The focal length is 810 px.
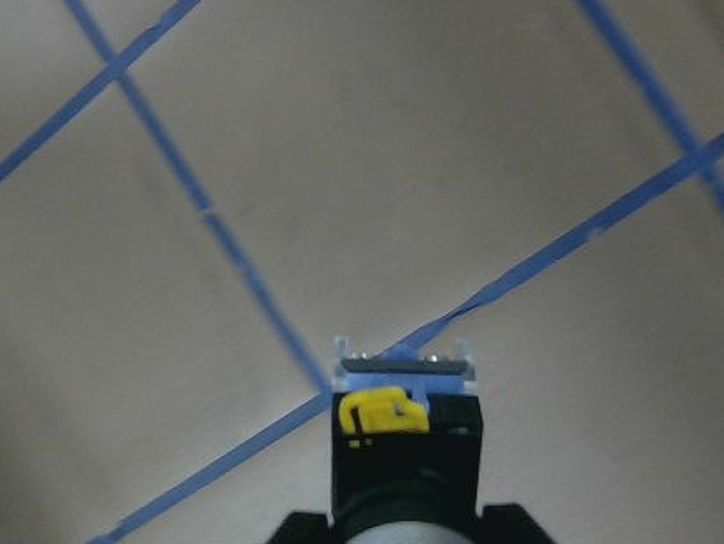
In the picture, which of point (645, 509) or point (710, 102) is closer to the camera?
point (710, 102)

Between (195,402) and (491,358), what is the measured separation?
188 mm

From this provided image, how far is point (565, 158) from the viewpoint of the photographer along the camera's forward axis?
425 millimetres

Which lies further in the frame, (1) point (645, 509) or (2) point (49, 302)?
(2) point (49, 302)

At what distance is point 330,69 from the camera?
45.3 centimetres

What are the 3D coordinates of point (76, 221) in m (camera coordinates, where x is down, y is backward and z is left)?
(-0.032, -0.514, 0.182)

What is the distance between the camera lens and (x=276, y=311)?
0.48 metres

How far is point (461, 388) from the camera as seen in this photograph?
7.15 inches

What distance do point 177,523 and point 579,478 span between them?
254 mm

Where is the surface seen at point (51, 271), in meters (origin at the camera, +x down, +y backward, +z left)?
(-0.001, -0.524, 0.202)

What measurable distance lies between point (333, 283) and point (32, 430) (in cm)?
24.1

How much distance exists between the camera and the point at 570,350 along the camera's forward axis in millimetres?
439

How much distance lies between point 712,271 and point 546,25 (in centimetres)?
15.2

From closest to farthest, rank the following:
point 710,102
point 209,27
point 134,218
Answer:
point 710,102 → point 209,27 → point 134,218

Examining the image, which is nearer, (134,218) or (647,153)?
(647,153)

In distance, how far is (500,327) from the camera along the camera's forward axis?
1.471ft

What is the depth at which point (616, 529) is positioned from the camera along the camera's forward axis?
447mm

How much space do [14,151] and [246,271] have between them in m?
0.18

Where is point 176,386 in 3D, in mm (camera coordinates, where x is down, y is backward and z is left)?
(72, -511, 117)

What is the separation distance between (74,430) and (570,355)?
1.060ft

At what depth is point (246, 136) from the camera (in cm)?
47.3

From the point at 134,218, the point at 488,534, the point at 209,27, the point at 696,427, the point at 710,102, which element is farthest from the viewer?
the point at 134,218

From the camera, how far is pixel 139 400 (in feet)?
1.71
